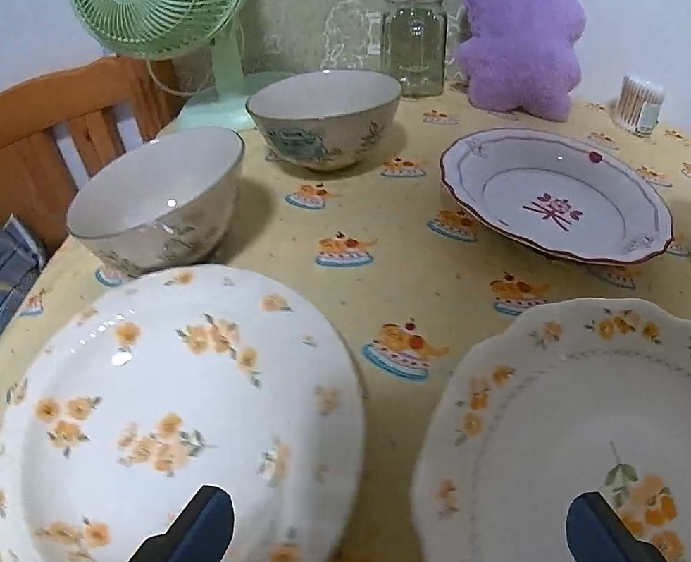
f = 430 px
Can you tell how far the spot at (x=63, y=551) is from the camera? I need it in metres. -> 0.141 m.
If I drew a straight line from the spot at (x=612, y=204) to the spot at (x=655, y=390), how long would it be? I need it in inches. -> 7.2 in.
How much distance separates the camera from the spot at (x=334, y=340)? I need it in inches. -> 7.7 in.
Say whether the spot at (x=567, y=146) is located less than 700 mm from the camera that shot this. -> Yes.
